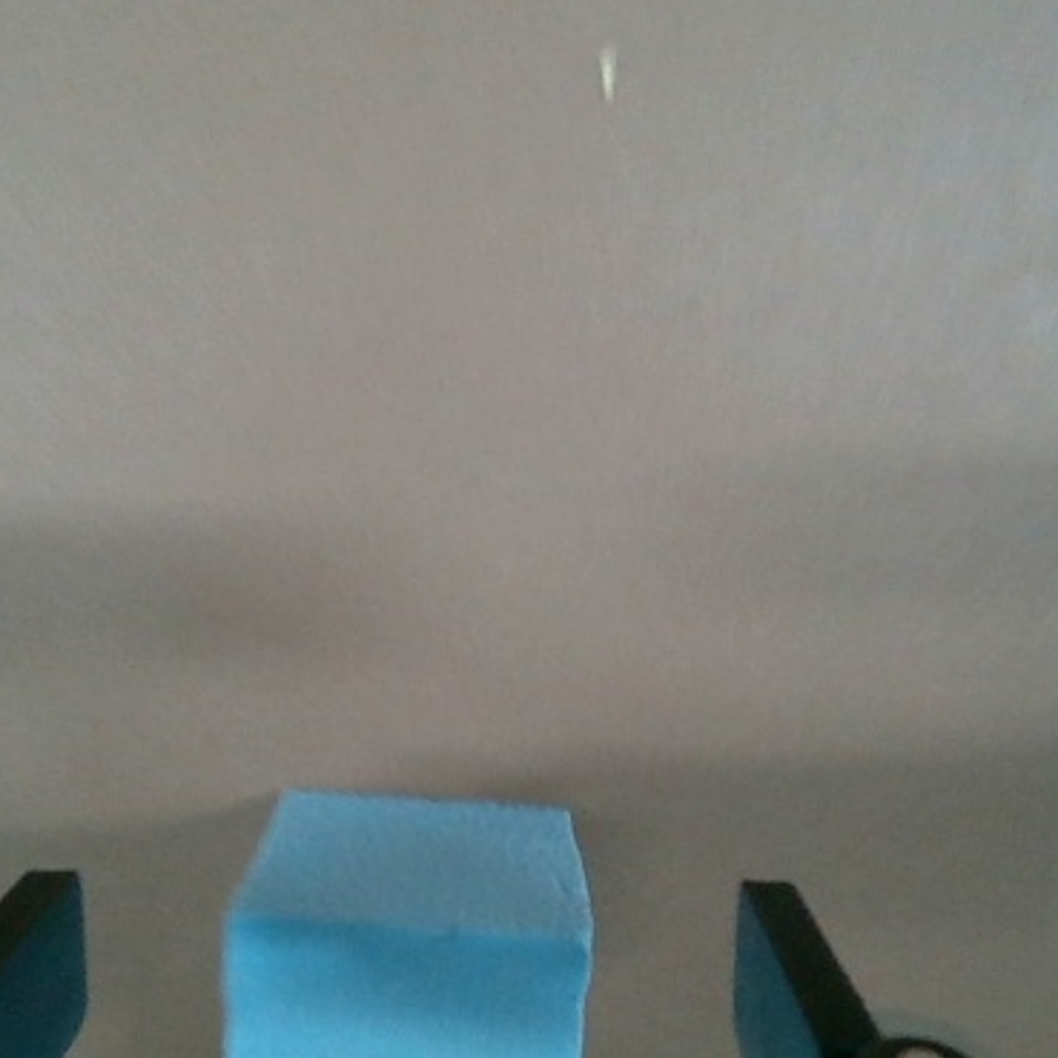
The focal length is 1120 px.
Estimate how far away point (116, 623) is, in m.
0.221
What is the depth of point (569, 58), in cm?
20.8
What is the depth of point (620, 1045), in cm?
22.7
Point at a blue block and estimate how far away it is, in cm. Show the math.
Location: (411, 1002)
Endpoints: (225, 995), (586, 1007)
Size in pixels = √((586 - 225)² + (1007 - 995)²) = 361 px
Actual size ≈ 5.6 cm
Depth = focal length · actual size / size in pixels = 1120 · 5.6 / 361 = 17.4 cm
